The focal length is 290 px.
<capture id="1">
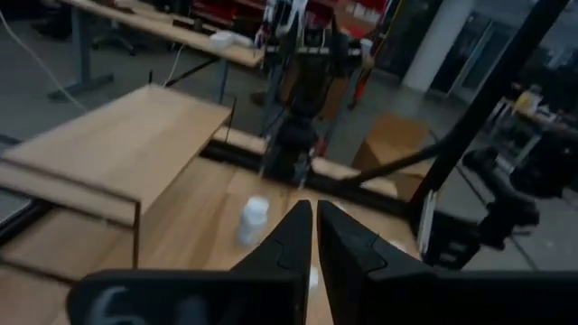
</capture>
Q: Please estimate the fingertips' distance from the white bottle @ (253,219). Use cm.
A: 42.6 centimetres
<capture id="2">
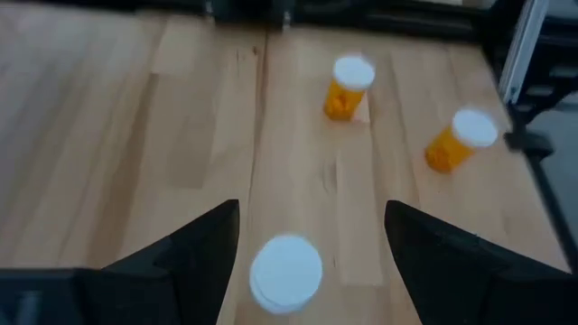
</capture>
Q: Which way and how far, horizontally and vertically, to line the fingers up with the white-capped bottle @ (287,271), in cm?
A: left 1.3 centimetres, down 7.1 centimetres
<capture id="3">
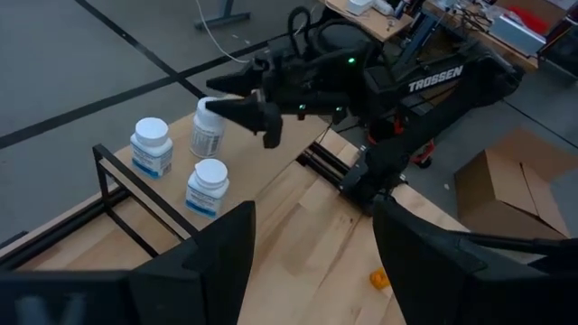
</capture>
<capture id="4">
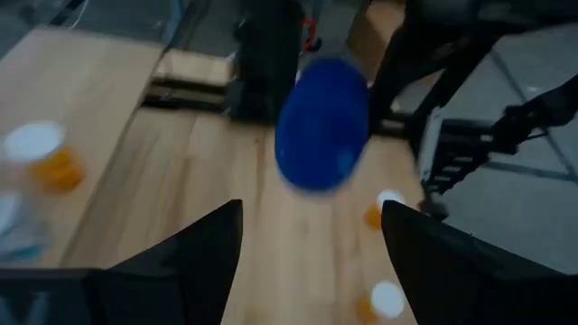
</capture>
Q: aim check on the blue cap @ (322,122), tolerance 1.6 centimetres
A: no
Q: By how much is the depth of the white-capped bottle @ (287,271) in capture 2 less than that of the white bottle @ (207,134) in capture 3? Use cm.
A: 25.6 centimetres
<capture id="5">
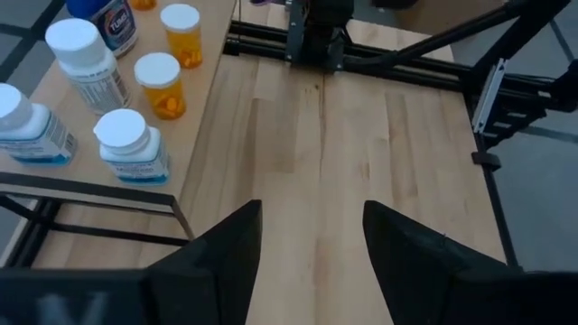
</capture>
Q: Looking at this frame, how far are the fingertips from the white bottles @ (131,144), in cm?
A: 20.0 centimetres
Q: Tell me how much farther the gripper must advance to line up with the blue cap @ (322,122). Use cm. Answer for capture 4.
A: 3.3 centimetres
